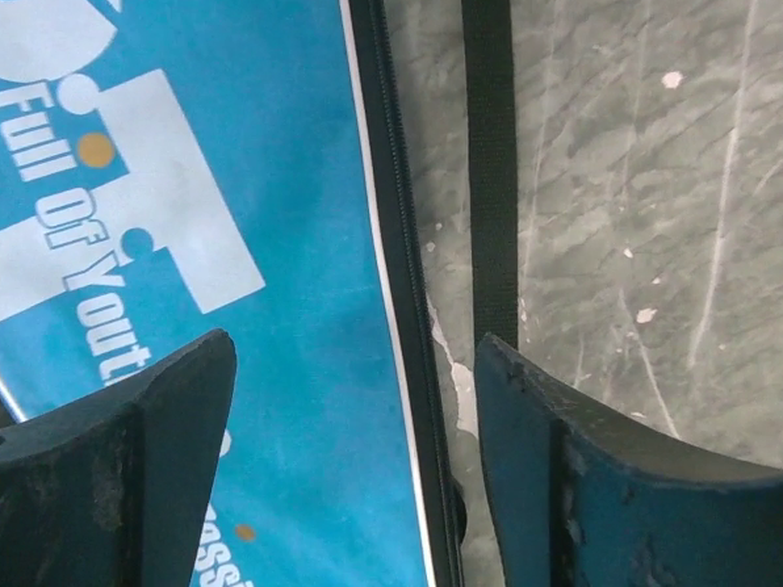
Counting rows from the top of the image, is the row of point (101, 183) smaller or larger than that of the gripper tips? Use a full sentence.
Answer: The row number is smaller for point (101, 183).
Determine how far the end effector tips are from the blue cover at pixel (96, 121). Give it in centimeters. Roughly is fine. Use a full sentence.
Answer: From the fingertips, the distance to the blue cover comes to 12 centimetres.
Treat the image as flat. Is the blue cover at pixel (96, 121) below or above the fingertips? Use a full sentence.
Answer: The blue cover at pixel (96, 121) appears above the fingertips in the image.
